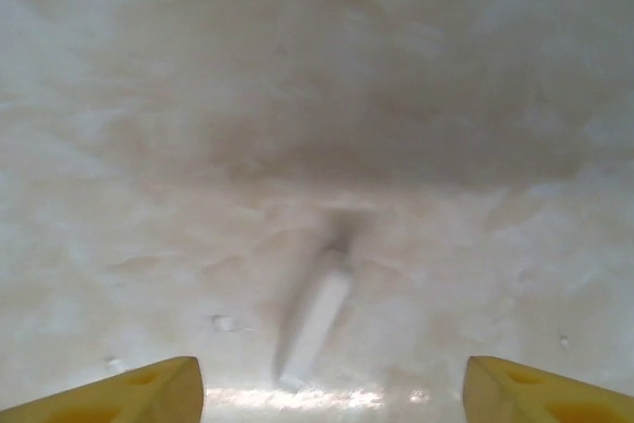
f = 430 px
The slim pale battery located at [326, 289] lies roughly 10 cm from the fingertips.
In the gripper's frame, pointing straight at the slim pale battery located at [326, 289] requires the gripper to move down.
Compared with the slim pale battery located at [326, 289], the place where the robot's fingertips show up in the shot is lower.
